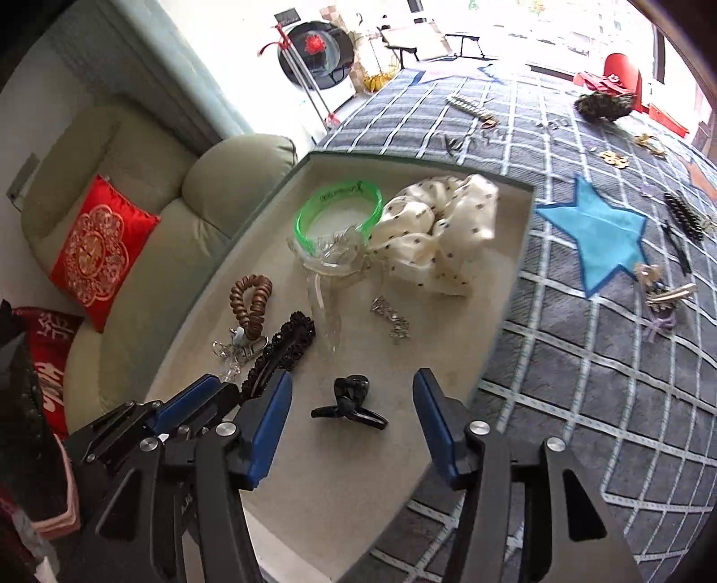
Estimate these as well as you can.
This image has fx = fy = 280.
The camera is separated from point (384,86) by 35.2 cm.
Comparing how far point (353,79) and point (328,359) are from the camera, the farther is point (353,79).
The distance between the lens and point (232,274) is 22.4 cm.
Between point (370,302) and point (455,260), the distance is 6.6 cm.
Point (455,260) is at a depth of 13.2 cm.
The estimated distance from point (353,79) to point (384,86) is 166.0 cm.
